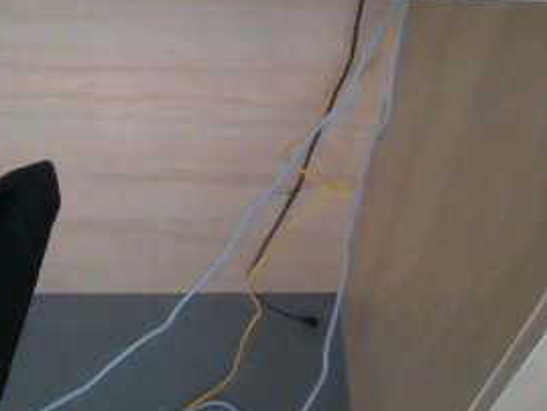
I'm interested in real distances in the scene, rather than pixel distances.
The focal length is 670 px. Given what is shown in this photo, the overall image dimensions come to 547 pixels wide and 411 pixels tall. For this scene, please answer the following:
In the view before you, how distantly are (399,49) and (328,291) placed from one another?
1.816ft

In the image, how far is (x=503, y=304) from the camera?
552 millimetres

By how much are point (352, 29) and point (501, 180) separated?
0.36 metres

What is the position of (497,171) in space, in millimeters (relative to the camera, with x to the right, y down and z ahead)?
(186, -27, 563)

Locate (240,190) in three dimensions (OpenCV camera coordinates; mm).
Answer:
(-56, -22, 1060)

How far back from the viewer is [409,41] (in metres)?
0.79

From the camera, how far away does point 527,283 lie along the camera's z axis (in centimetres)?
50.8

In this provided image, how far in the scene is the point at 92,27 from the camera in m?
0.84

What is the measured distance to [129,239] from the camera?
3.756 feet

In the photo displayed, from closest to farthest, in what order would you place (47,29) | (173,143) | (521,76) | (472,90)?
(521,76) → (472,90) → (47,29) → (173,143)

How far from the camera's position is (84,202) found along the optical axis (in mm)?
1073

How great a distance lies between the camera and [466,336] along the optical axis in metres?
0.63

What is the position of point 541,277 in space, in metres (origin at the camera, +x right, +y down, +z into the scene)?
(0.194, 0.053, 0.487)

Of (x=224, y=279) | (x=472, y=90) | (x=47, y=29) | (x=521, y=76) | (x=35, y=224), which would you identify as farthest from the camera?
(x=224, y=279)

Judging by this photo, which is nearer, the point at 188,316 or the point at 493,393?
the point at 493,393

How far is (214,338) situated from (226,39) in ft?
1.83

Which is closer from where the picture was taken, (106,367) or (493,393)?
(493,393)

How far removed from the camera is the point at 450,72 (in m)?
0.67

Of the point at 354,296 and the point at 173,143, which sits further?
the point at 354,296

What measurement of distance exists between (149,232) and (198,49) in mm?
381

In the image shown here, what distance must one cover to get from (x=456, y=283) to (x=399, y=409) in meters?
0.26

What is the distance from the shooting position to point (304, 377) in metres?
1.16
